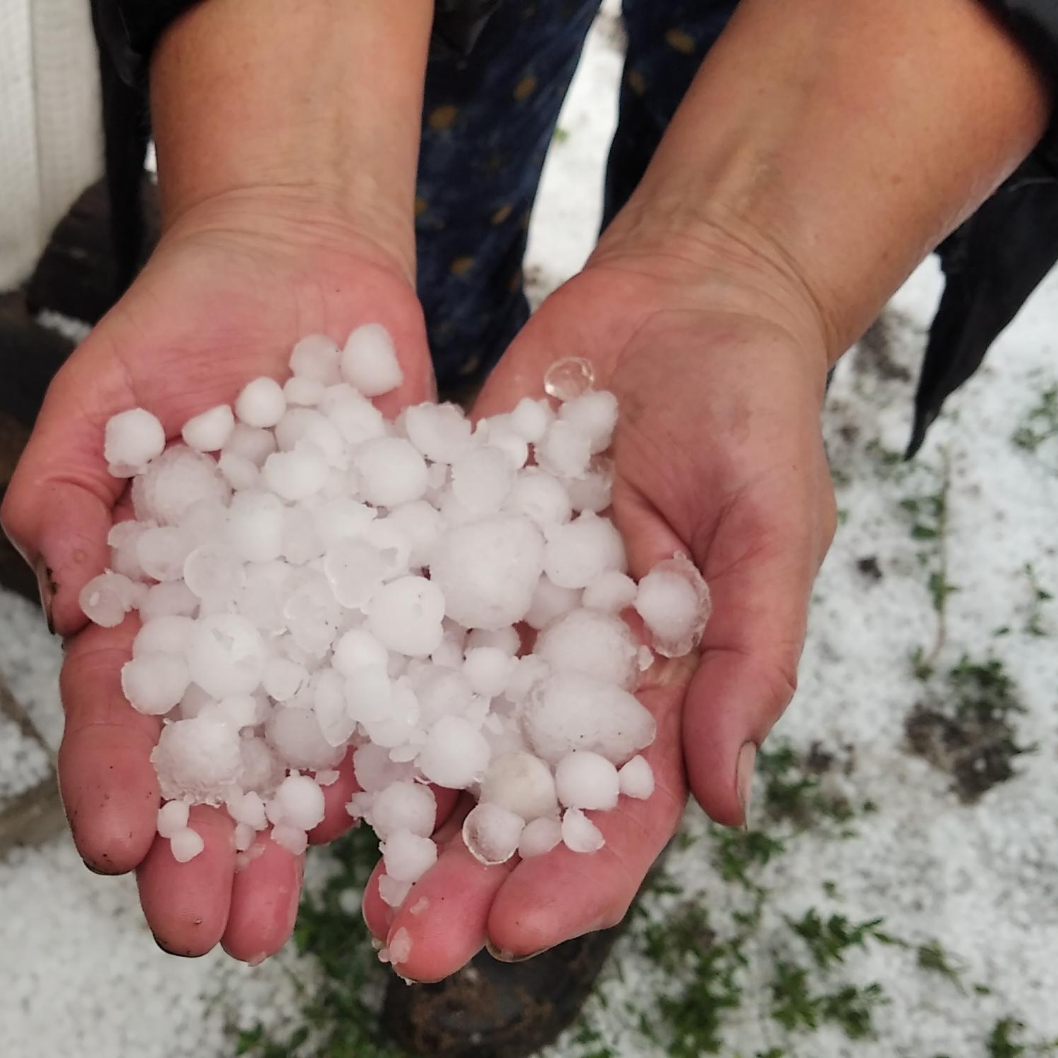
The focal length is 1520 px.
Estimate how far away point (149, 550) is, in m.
0.37
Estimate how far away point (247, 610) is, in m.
0.38
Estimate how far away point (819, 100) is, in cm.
40.0
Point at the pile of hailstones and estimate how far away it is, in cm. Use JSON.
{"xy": [388, 612], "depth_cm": 37.5}
